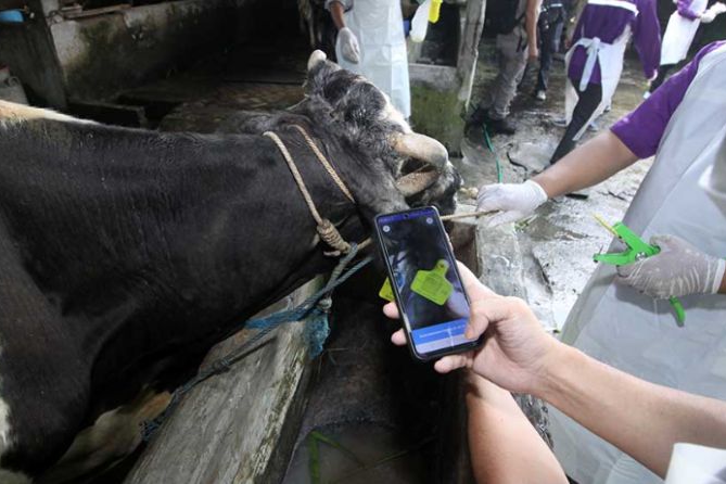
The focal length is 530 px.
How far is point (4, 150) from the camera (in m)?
0.49
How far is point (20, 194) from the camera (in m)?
0.49
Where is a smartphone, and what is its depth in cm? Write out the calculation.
Position in the image: (424, 282)
Edges: (404, 212), (447, 354)
Apparent size = sqrt((447 - 404)**2 + (354 - 212)**2) = 148 px
True size ~ 15.2 cm
Distance from the camera = focal length * true size / apparent size = 530 * 15.2 / 148 = 54.4 cm
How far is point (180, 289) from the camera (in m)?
0.59
